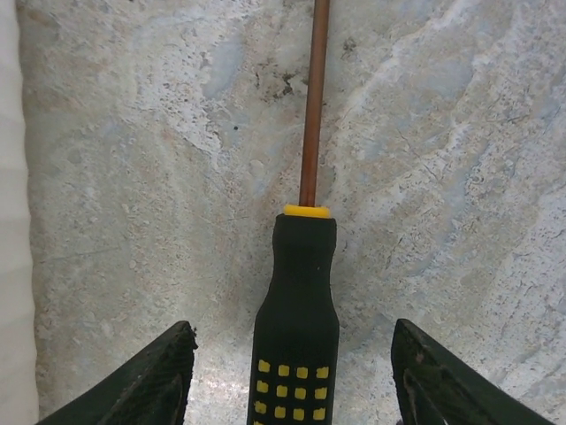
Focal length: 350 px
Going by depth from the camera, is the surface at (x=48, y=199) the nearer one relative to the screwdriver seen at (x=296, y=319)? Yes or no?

No

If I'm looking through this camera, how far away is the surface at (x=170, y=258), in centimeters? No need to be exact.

12cm

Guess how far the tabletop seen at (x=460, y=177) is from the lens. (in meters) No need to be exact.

0.11m

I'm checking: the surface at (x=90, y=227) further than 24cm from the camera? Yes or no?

No

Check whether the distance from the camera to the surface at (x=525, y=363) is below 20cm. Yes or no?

Yes

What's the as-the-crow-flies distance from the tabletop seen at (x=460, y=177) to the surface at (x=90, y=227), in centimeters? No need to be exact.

13cm

